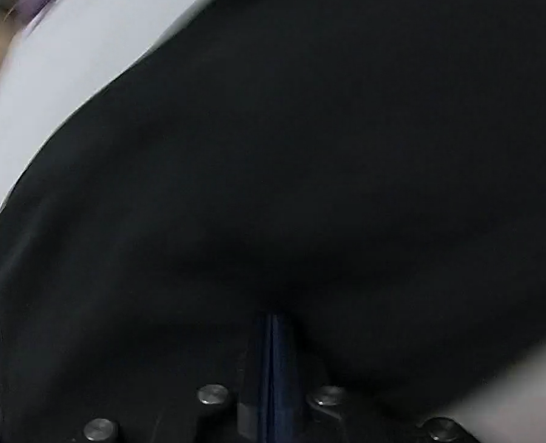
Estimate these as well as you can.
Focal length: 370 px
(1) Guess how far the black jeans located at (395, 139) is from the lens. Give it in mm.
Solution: 111mm
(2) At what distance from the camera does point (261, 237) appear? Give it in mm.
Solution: 129mm
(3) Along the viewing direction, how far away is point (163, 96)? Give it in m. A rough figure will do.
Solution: 0.18m
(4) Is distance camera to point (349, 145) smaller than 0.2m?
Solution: Yes
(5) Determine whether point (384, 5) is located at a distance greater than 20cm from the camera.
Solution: No
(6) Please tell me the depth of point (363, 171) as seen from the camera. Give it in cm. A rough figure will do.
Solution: 11cm
